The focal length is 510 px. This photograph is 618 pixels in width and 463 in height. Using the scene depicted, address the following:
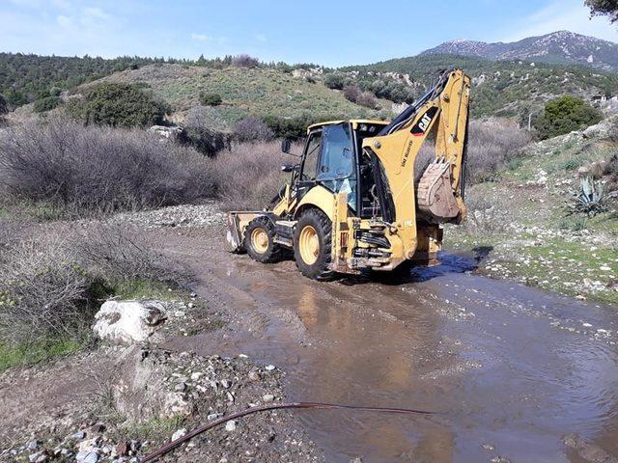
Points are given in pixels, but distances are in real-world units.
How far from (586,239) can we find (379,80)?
150ft

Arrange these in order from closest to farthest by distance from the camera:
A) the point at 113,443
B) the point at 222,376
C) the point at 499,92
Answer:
the point at 113,443 → the point at 222,376 → the point at 499,92

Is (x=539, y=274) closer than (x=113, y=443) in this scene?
No

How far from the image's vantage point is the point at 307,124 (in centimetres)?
3072

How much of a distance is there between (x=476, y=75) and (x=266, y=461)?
214ft

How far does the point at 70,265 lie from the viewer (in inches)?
255

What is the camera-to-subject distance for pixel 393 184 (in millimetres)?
7695

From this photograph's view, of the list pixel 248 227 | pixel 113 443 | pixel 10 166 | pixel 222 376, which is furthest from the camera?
pixel 10 166

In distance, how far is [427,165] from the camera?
836 centimetres

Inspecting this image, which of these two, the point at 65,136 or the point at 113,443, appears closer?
the point at 113,443

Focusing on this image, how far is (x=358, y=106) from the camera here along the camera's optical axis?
145 feet

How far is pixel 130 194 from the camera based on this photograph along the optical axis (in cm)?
1698

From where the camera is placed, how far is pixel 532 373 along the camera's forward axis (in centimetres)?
502

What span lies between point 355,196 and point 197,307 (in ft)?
9.82

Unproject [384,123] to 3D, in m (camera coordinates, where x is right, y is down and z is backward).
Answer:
(1.25, -1.77, -8.45)

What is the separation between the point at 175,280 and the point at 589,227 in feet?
30.6

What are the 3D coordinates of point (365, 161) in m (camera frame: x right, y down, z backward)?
(0.92, -1.13, -8.32)

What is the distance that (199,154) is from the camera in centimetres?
2116

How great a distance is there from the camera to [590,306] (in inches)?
282

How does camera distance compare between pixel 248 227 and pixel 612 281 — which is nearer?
pixel 612 281

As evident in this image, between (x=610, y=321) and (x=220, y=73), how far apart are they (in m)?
45.7

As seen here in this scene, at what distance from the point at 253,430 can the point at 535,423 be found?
2.22 metres

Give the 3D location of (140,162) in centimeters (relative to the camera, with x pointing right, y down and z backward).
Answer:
(-577, -237, -1759)
